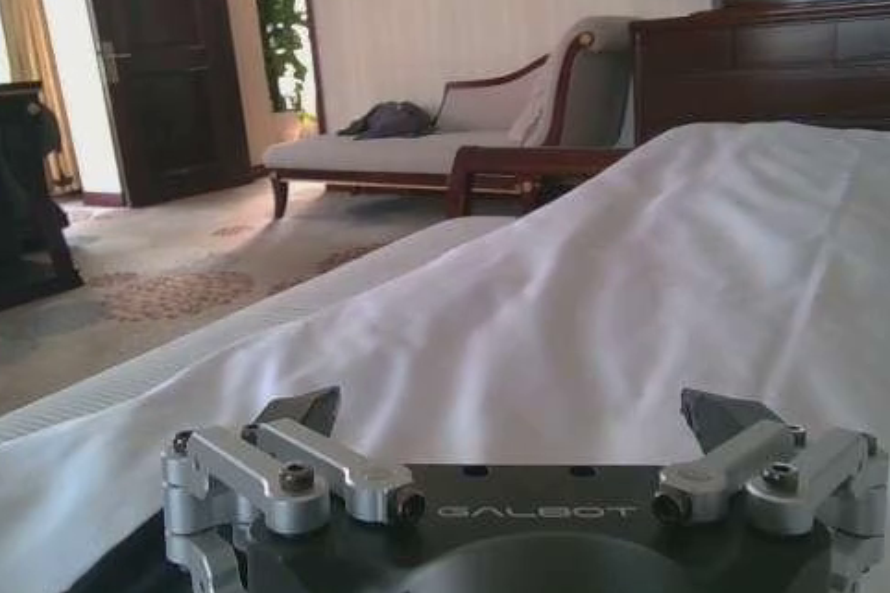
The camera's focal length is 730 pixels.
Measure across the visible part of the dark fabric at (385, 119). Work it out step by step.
True size: about 44.7 cm
Opposite edges: (352, 122), (430, 117)
Size in the image = sqrt((430 - 352)^2 + (122 - 117)^2) = 78 px
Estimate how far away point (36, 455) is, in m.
0.363
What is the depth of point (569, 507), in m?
0.123
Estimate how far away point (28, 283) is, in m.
2.721
